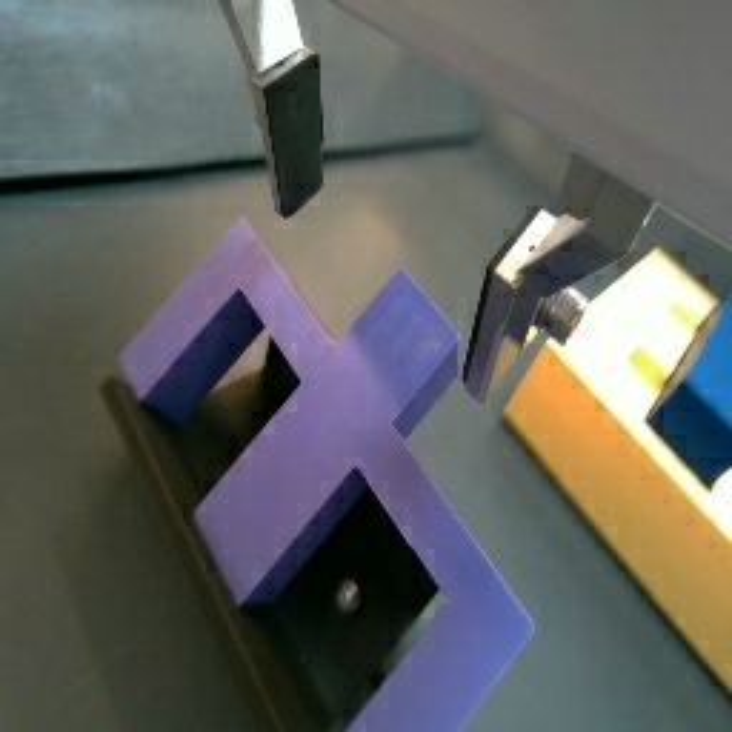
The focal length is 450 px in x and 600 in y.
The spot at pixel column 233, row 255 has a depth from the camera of 18 centimetres.
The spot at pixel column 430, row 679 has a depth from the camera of 13 centimetres.
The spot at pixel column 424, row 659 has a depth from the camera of 13 centimetres.
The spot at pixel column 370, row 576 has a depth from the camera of 19 centimetres.
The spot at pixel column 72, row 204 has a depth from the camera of 26 centimetres.
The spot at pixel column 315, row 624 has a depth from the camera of 18 centimetres.
